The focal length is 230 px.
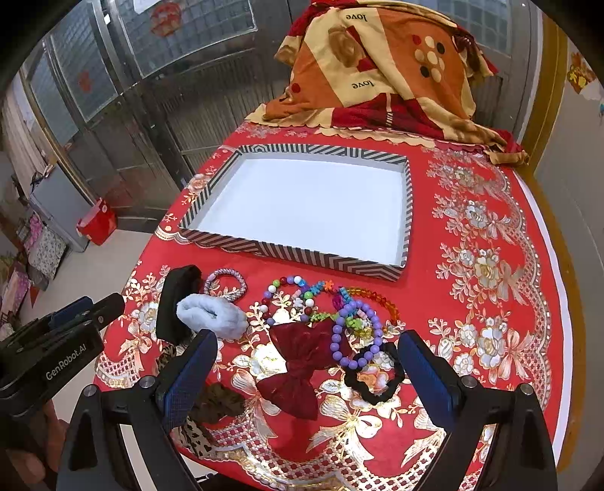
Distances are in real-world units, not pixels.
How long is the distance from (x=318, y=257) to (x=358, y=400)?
0.166 m

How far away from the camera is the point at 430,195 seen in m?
0.338

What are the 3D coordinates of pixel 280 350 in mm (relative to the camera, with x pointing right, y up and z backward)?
(-24, -82, -222)

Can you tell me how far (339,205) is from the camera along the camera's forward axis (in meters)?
0.340

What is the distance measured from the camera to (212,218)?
368mm

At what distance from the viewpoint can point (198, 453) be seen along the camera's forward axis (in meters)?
0.184

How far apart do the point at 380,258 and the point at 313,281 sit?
0.296 feet

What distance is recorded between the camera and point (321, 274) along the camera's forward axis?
0.948 feet

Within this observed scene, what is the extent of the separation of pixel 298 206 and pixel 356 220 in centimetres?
9.4

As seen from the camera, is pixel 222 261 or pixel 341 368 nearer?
pixel 341 368

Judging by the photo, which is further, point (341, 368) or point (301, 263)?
point (301, 263)

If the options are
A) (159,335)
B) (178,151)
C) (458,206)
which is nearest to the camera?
(159,335)

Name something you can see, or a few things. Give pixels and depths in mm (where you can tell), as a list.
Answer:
- purple bead bracelet (350, 336)
- red bow (298, 362): 221 mm
- black scrunchie (373, 374): 221 mm

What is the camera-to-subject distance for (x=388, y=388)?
0.204m

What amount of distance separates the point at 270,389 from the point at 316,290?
124 millimetres

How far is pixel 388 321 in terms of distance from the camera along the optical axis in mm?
248

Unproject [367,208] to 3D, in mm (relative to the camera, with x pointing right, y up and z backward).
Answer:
(93, 88, -331)

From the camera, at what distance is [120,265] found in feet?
4.905
